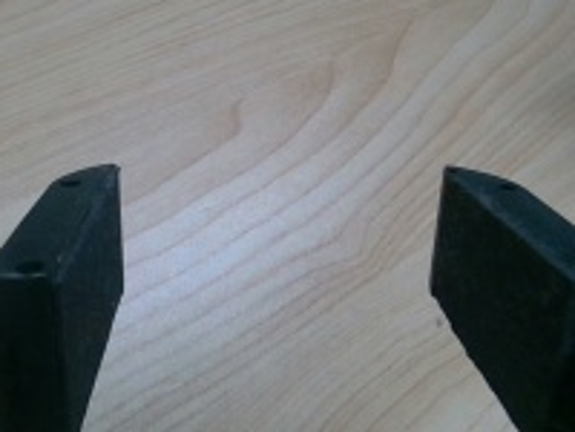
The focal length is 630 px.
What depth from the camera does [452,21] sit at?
30.5 cm

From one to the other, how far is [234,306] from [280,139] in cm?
7.2

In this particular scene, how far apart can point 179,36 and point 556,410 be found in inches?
8.31

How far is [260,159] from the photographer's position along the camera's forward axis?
0.730 ft

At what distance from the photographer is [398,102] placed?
0.26 meters

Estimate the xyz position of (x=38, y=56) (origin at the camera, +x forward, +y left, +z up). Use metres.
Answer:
(0.224, 0.094, 0.060)

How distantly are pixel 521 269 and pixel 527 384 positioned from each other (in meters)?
0.01

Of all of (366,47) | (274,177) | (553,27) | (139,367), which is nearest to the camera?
(139,367)

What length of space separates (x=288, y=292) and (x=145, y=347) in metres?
0.05

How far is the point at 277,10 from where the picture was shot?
27.6cm

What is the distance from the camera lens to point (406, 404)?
18.5 centimetres

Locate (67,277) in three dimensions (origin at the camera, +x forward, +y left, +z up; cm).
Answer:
(7.2, 2.6, -0.7)

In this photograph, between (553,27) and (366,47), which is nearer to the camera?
(366,47)

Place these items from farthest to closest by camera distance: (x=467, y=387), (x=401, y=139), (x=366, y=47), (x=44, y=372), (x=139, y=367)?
1. (x=366, y=47)
2. (x=401, y=139)
3. (x=467, y=387)
4. (x=139, y=367)
5. (x=44, y=372)

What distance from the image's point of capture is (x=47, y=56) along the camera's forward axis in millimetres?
225

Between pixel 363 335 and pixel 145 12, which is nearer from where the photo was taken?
pixel 363 335

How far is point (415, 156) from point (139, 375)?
13.4cm

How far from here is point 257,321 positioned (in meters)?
0.19

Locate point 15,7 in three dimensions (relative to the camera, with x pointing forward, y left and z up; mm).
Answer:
(236, 109, 84)

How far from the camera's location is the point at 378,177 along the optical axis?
0.23 m

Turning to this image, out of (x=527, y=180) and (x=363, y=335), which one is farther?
(x=527, y=180)

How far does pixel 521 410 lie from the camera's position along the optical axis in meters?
0.09

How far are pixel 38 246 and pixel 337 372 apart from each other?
12.6cm
